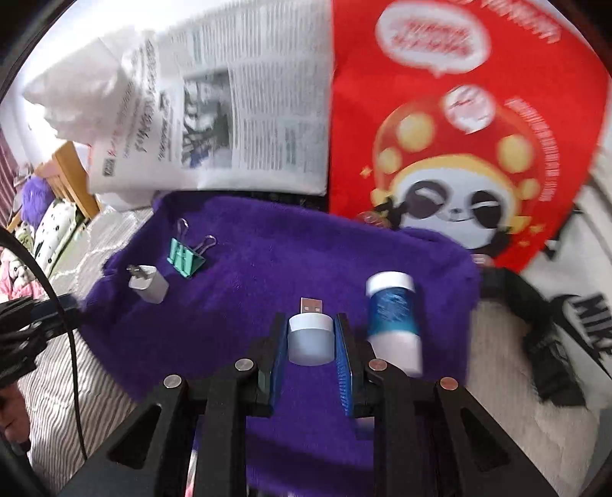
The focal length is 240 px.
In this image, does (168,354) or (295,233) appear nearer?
(168,354)

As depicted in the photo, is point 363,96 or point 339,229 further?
point 339,229

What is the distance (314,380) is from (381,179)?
0.540 ft

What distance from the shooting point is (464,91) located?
0.101 metres

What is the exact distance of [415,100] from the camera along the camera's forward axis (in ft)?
0.403

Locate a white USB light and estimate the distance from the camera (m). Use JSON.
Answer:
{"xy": [310, 336], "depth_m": 0.106}

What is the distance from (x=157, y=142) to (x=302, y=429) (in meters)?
0.298

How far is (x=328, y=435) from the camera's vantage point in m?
0.129

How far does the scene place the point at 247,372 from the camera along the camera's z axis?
0.226ft

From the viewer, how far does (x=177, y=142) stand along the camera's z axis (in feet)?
0.644

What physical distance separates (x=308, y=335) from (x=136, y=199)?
334 millimetres

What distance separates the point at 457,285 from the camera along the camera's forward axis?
0.163m

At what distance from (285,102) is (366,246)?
0.468 ft

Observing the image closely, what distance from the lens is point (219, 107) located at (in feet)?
0.581

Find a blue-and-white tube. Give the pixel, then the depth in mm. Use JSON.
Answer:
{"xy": [394, 325], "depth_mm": 144}

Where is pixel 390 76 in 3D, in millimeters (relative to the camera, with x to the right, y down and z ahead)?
(55, -125, 117)

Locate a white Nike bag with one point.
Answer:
(574,306)

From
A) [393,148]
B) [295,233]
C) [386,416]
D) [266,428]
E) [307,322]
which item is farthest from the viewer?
[295,233]

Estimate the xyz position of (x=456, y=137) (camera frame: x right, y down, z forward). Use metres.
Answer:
(0.104, -0.087, 0.127)

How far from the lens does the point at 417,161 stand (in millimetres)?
154
